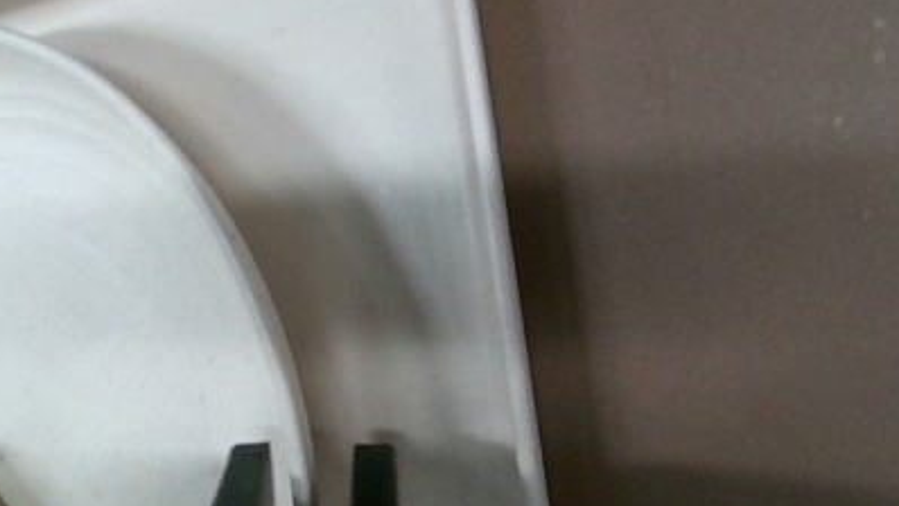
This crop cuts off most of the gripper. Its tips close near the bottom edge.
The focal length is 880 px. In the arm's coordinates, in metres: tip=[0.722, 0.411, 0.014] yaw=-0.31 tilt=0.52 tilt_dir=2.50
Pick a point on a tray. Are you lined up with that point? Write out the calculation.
Tray: at (287, 19)
Going straight down, the gripper lands at: (331, 481)
Error right in the picture ≈ -0.007 m
Error up in the picture ≈ 0.092 m
Picture right, in the arm's axes = (cos(yaw), sin(yaw)) = (cos(-0.31), sin(-0.31)) = (0.952, -0.305)
Picture up, in the arm's axes = (-sin(yaw), cos(yaw)) = (0.305, 0.952)
Move = error right · picture right + error up · picture up = -0.007 · (0.952, -0.305) + 0.092 · (0.305, 0.952) = (0.021, 0.090) m
Goal = tip + move = (0.722, 0.411) + (0.021, 0.090) = (0.743, 0.501) m
Distance to move = √(0.021² + 0.090²) = 0.092 m
Lined up (within 0.02 m)? 0.092 ≥ 0.02, so no
